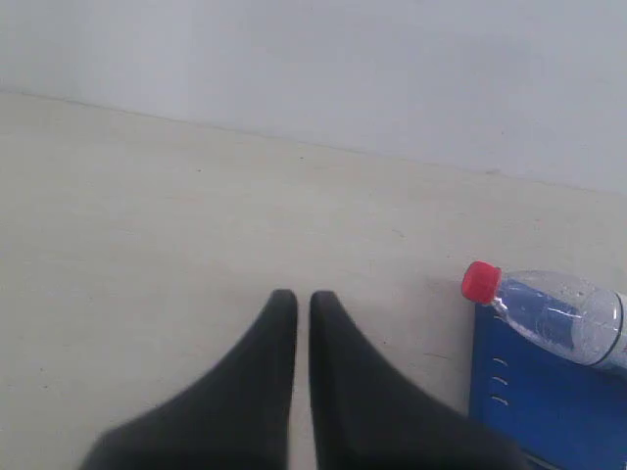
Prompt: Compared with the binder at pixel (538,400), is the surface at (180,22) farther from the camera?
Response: Yep.

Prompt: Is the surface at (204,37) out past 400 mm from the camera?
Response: Yep.

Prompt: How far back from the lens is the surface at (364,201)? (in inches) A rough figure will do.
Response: 23 in.

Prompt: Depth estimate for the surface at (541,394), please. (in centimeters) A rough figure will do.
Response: 37 cm.

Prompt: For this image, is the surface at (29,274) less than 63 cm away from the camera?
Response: Yep.

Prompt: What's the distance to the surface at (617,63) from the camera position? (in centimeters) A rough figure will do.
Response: 65 cm.

